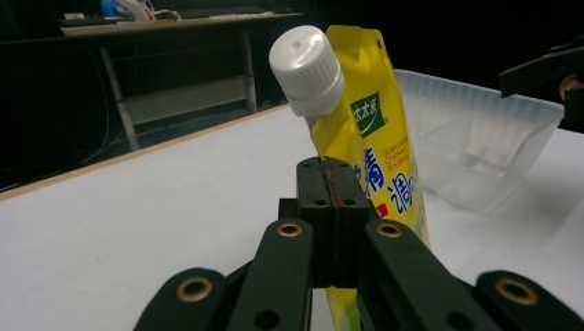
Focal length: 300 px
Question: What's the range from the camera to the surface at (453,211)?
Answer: ~32.2cm.

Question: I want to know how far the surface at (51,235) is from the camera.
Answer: ~30.5cm.

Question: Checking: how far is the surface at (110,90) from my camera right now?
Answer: ~141.8cm.

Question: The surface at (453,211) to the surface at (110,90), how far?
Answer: ~157.5cm.

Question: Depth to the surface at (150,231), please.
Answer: ~30.8cm.

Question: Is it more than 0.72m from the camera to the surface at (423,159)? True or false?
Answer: False.

